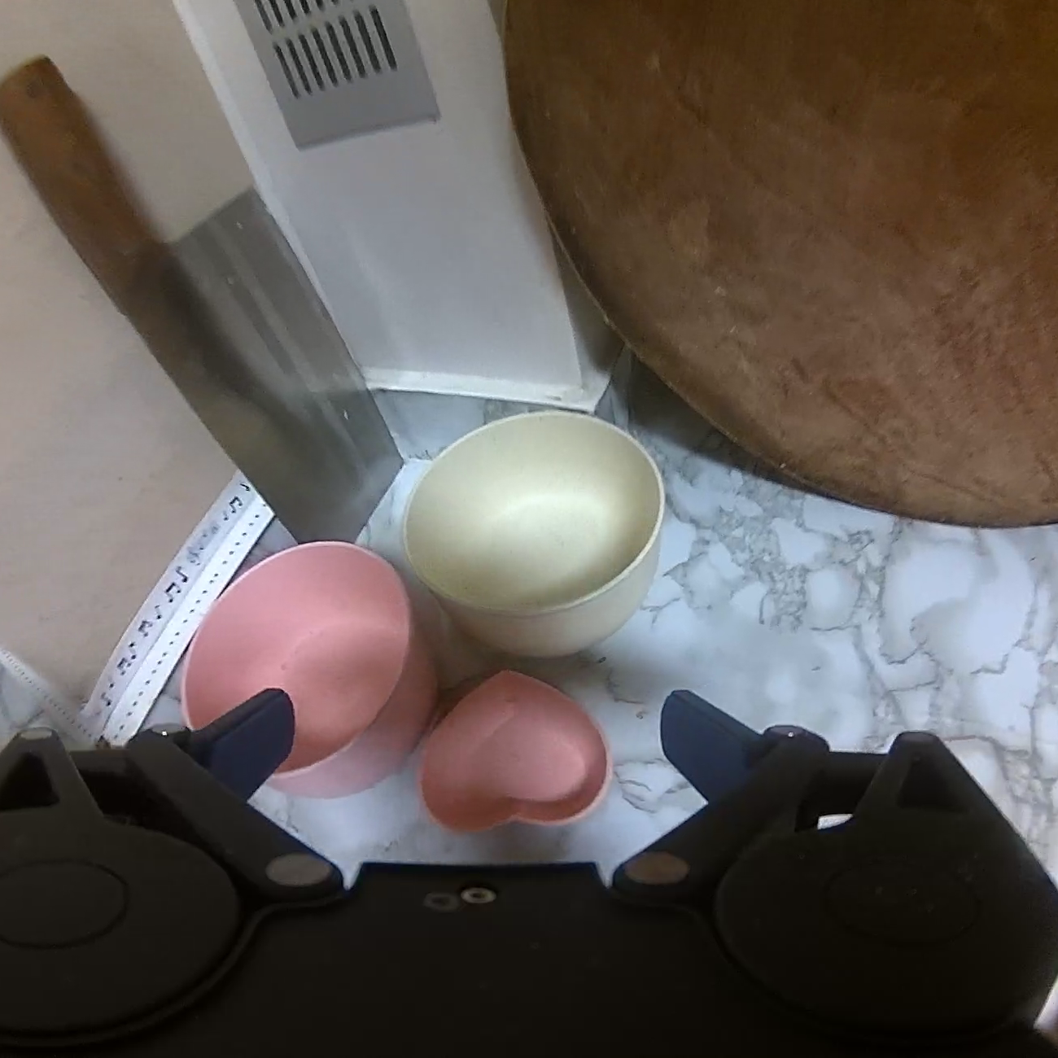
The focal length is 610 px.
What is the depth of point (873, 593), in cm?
24.3
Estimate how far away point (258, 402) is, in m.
0.27
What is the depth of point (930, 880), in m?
0.04
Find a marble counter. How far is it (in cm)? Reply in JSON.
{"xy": [860, 619], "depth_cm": 23.9}
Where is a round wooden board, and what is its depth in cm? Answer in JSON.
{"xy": [860, 245], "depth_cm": 15.9}
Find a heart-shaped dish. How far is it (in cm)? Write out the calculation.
Pixel: (514, 754)
Endpoints: (421, 758), (605, 741)
Size in the image = sqrt((605 - 421)**2 + (758 - 741)**2) = 185 px
True size ~ 7.4 cm
Depth = focal length * true size / size in the image = 610 * 7.4 / 185 = 24.4 cm
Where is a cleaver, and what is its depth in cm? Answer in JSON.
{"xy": [266, 343], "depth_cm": 26.4}
